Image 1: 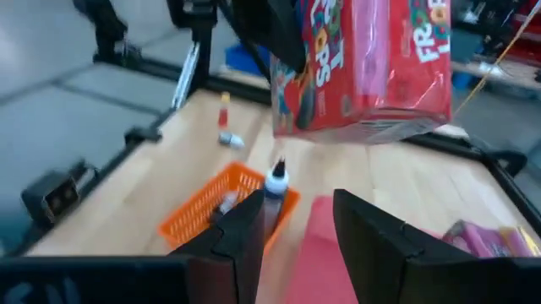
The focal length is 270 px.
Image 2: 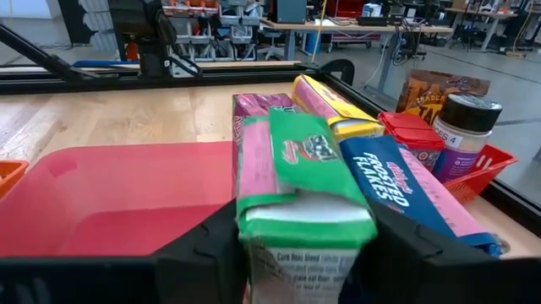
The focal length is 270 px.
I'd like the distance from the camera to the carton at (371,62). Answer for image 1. about 10.7 centimetres
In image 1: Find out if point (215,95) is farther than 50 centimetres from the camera yes
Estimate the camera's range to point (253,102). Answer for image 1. about 68.7 centimetres
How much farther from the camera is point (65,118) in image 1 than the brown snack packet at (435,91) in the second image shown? 153.2 centimetres
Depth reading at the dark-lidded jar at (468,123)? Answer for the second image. about 23.9 centimetres
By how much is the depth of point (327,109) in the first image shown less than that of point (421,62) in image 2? 387.3 centimetres
